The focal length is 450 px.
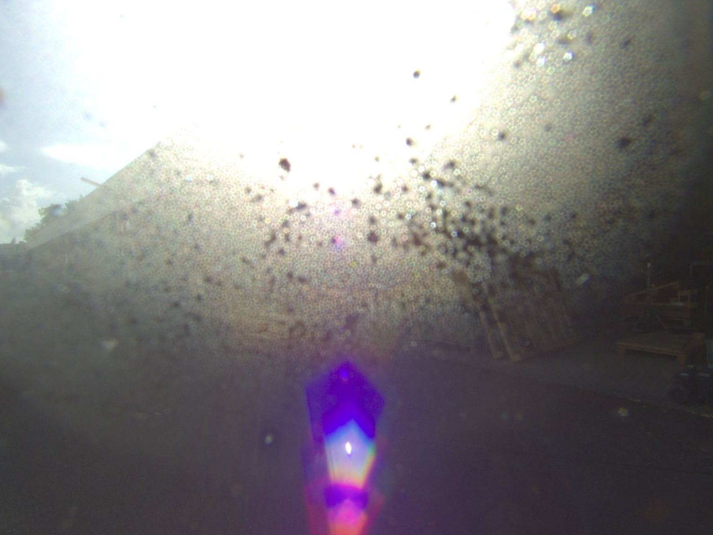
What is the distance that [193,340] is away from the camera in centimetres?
803

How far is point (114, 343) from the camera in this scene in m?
7.84

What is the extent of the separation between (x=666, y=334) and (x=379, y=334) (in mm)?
4790

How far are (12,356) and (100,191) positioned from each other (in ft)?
71.9

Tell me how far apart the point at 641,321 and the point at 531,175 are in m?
10.2

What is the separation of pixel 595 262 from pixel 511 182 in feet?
23.6

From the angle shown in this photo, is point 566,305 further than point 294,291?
No

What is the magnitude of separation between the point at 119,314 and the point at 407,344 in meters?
8.88

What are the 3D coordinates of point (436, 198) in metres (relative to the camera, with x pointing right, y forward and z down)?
(1.53, 8.82, -1.28)

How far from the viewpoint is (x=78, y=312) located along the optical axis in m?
12.9

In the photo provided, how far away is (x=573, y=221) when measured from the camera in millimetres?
13114

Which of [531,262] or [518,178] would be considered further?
[518,178]

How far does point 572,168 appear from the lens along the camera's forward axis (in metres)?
16.4

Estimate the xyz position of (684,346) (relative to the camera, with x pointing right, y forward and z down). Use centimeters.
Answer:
(422, 600, 98)

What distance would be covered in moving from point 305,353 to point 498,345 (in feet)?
9.17

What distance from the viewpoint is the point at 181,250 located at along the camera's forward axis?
71.6 ft

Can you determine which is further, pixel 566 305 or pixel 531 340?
pixel 566 305

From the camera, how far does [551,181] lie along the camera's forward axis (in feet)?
61.2

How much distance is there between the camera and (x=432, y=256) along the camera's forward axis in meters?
8.12

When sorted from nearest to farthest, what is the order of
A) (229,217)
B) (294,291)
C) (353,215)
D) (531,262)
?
1. (531,262)
2. (353,215)
3. (294,291)
4. (229,217)

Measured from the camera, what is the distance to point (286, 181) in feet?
71.2

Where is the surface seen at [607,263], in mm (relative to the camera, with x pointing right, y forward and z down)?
(7679, 14185, -112)

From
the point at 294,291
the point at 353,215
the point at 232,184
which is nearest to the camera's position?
the point at 353,215
